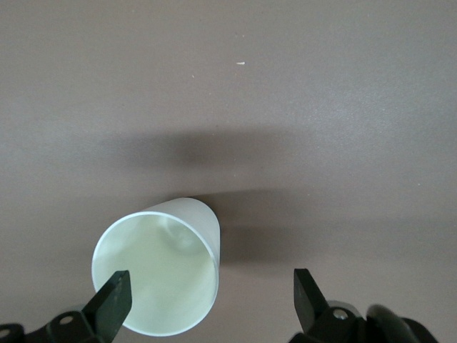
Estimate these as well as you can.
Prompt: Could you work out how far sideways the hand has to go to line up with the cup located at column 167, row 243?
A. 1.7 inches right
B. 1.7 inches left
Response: B

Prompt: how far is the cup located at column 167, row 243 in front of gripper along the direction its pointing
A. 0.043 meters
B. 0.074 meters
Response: B

